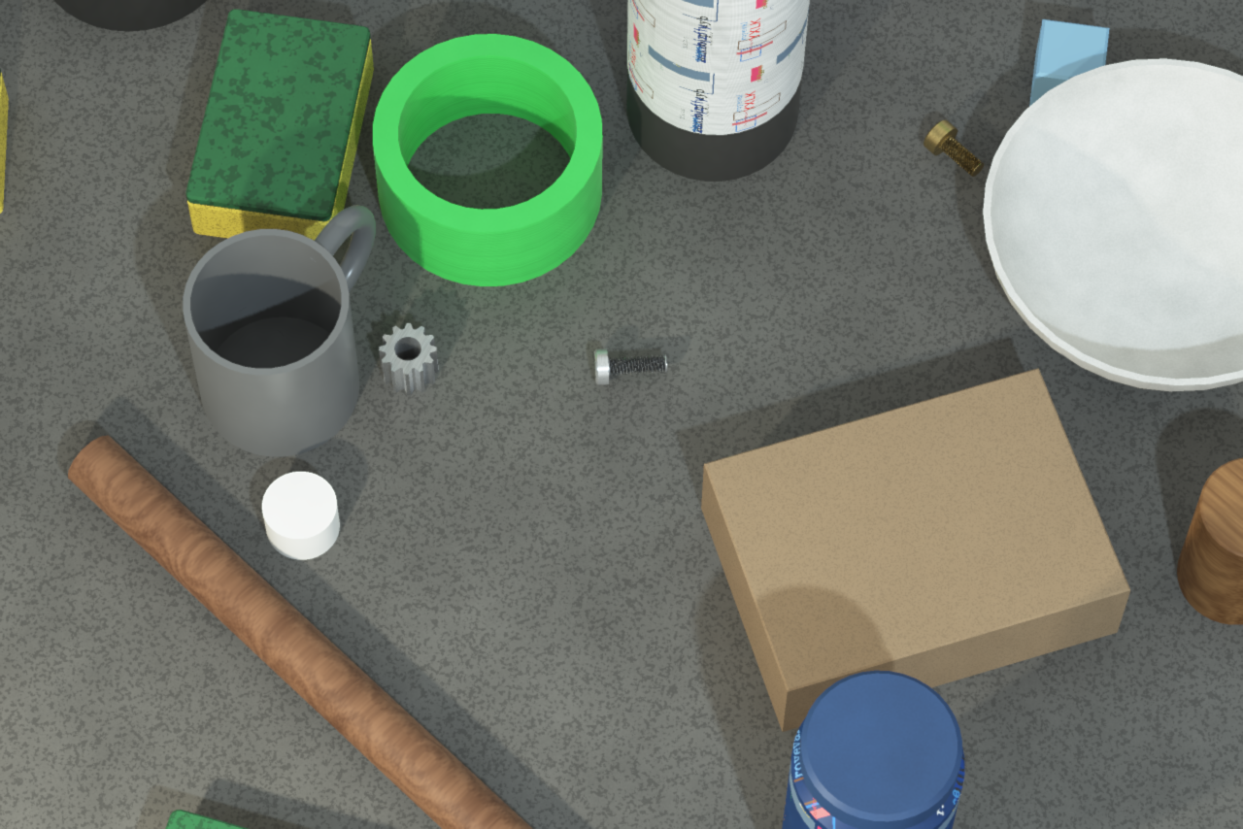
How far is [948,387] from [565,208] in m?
0.179

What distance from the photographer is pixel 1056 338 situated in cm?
154.3

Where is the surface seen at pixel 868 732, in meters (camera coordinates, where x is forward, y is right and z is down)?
(1.355, 0.090, 0.116)

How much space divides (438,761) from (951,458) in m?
0.242

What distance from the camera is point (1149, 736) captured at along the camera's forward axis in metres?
1.513

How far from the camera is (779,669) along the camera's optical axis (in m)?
1.477

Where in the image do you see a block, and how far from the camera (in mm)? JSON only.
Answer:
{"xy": [1066, 53], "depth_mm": 1623}

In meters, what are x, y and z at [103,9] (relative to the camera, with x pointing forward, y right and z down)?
(1.645, -0.228, -0.179)

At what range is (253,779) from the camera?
150.2cm

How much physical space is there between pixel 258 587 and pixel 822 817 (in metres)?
0.279

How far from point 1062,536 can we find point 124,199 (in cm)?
43.5

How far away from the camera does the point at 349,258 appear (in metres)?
1.577

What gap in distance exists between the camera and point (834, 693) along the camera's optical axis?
1.362 m

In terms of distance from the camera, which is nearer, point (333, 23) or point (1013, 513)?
point (1013, 513)

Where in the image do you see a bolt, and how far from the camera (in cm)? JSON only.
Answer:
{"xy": [952, 147], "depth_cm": 162.3}

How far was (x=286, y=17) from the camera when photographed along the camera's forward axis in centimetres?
162.3

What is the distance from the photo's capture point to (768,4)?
4.948 ft
